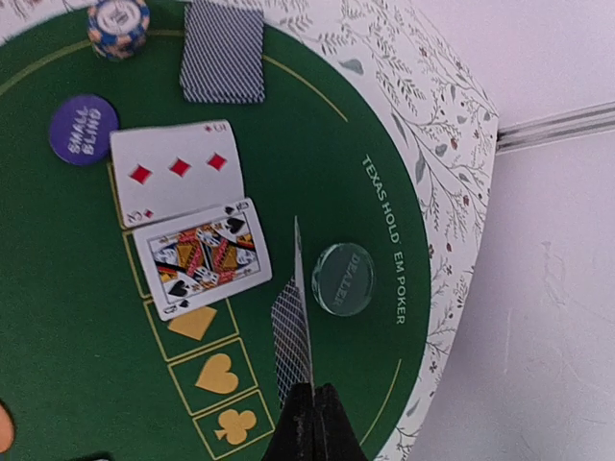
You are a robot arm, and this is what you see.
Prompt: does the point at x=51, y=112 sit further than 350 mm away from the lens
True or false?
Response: false

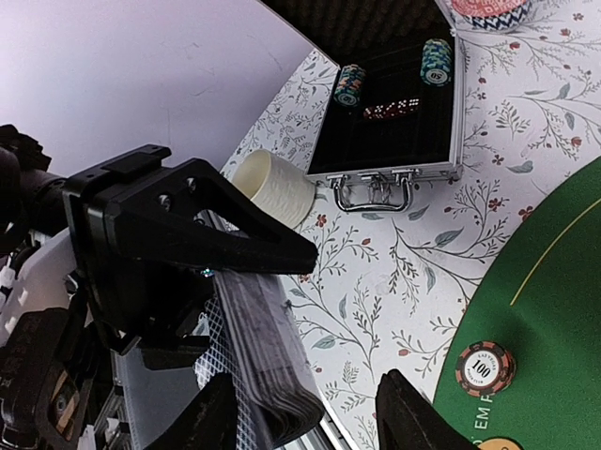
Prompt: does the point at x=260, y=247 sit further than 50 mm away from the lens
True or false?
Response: true

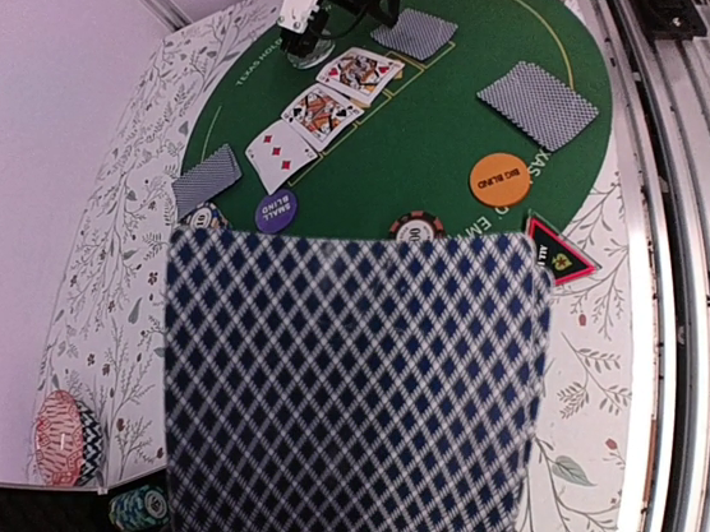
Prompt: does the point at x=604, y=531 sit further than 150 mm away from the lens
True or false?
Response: true

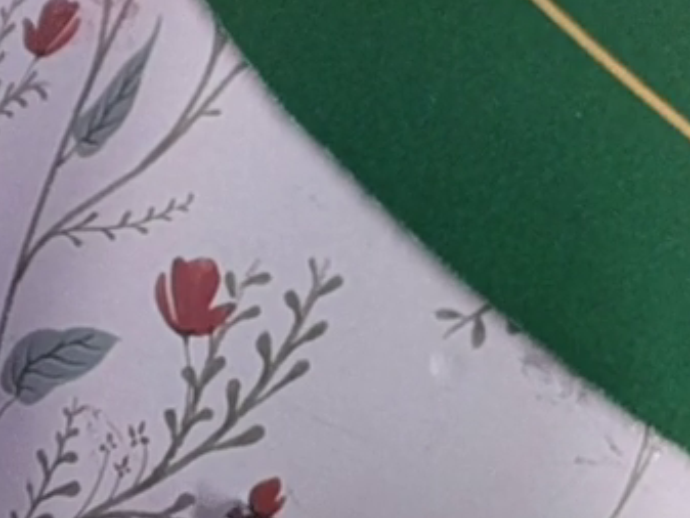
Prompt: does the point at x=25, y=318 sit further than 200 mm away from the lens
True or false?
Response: false

